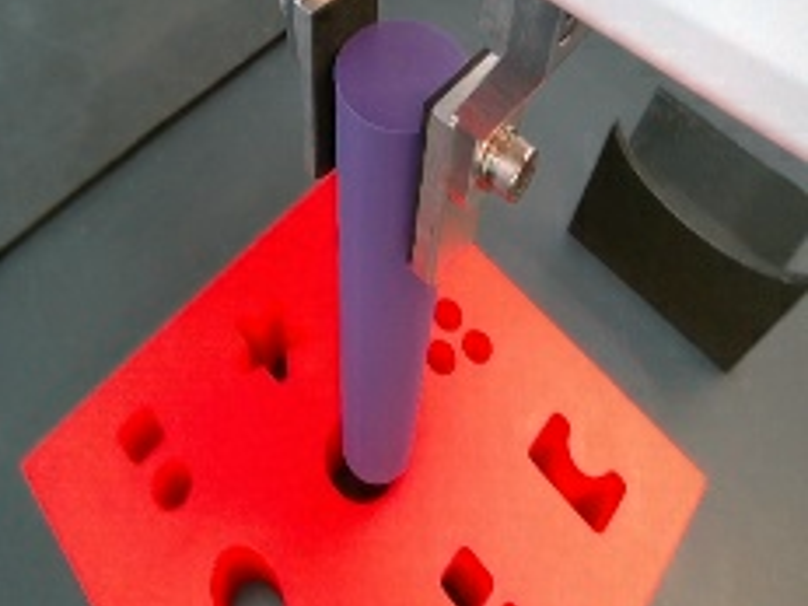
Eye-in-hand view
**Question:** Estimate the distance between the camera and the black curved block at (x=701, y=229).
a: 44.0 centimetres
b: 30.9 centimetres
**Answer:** b: 30.9 centimetres

